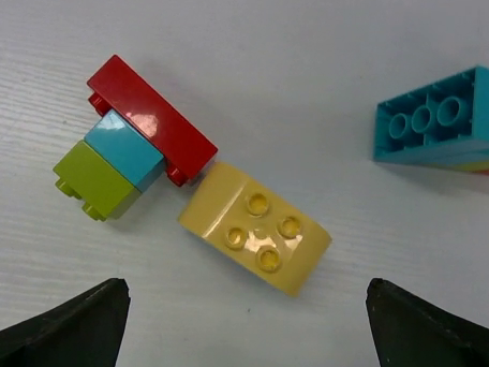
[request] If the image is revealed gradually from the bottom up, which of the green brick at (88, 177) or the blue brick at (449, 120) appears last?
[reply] the blue brick
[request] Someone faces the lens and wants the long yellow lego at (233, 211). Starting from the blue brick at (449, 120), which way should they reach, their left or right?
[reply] right
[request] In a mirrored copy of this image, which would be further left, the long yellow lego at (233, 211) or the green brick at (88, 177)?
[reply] the long yellow lego
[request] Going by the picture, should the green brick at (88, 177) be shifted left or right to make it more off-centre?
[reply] left
